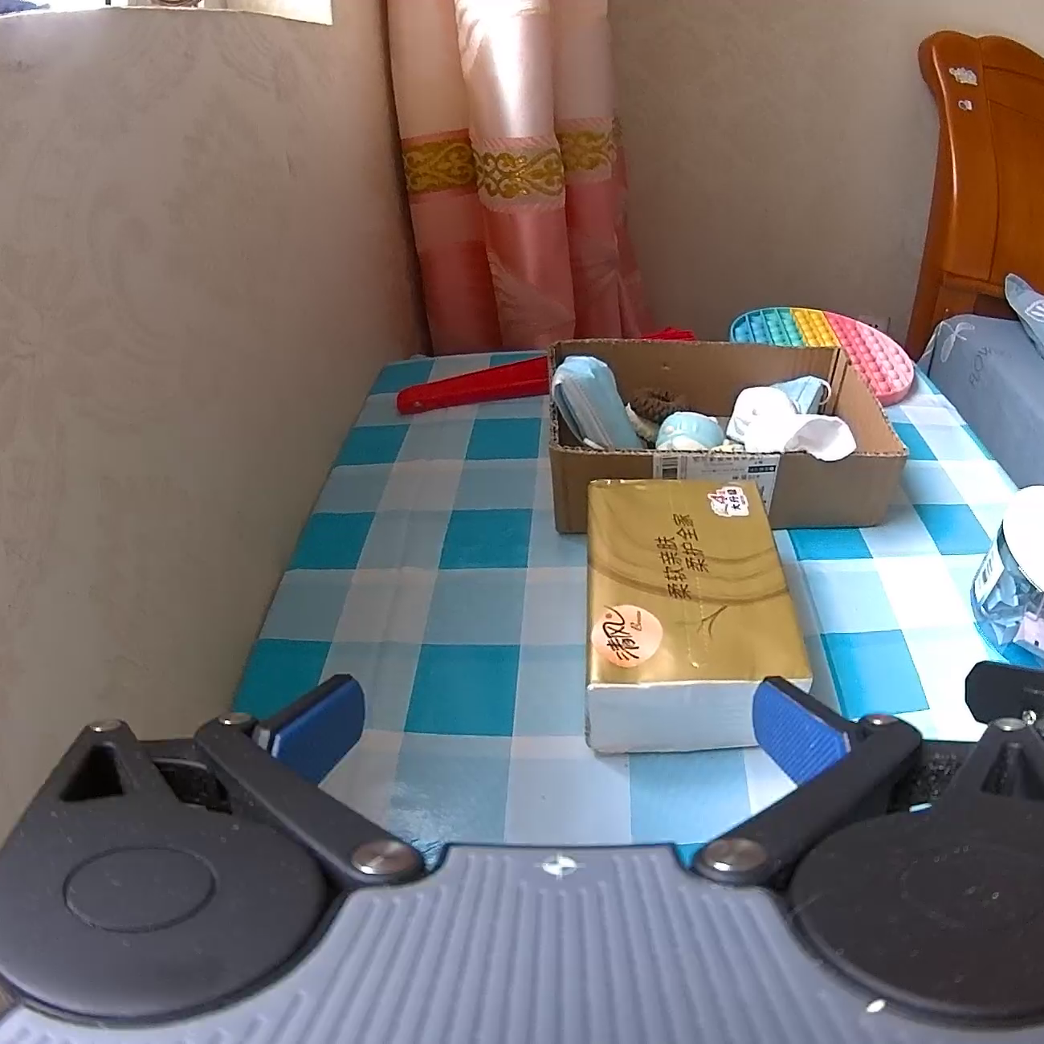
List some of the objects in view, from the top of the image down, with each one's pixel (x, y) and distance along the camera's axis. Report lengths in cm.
1. pink curtain: [515, 173]; 49.8 cm
2. red plastic object: [526, 377]; 50.9 cm
3. blue face mask: [807, 393]; 39.9 cm
4. blue face mask: [585, 394]; 35.9 cm
5. brown cardboard box: [856, 490]; 34.6 cm
6. gold tissue box: [690, 603]; 25.7 cm

